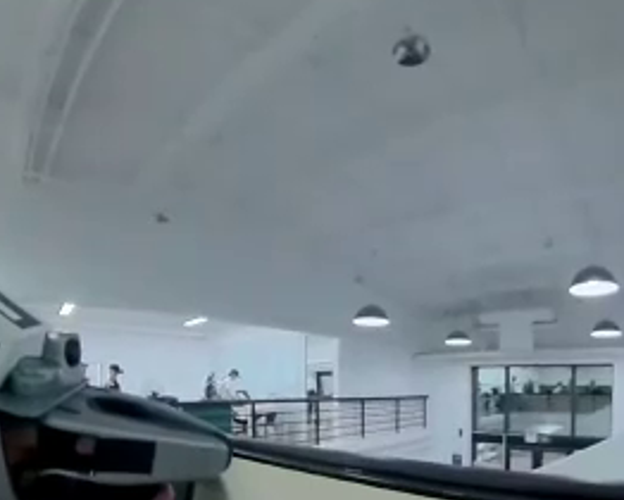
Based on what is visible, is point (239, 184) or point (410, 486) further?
point (239, 184)

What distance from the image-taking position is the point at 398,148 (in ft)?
12.359

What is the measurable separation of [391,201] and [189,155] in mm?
2319

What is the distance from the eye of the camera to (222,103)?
3559mm

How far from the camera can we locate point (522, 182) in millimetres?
3693

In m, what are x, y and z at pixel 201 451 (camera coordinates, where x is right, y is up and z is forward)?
(-0.073, -0.112, 0.197)

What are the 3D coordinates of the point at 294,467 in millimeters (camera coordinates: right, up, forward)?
(-66, -480, 731)

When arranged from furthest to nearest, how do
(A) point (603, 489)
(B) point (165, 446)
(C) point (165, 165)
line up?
(C) point (165, 165)
(A) point (603, 489)
(B) point (165, 446)

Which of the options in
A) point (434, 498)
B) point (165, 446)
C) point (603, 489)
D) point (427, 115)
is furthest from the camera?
point (427, 115)

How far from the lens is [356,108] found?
342.3 centimetres

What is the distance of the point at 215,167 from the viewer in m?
4.424

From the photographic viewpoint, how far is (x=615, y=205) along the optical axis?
11.372ft

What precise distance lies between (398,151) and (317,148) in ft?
2.660

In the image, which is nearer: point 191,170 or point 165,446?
point 165,446

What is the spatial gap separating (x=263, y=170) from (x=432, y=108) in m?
1.968

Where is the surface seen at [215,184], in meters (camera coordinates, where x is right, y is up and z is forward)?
(-1.147, 0.799, 4.695)

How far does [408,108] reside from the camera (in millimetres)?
3291

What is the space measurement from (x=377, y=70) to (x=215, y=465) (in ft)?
10.757

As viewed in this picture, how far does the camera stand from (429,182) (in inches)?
161.43

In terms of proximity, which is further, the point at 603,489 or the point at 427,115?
the point at 427,115

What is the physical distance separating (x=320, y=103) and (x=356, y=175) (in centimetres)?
102.1

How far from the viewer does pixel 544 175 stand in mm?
3501

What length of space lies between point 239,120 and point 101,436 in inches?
151.33
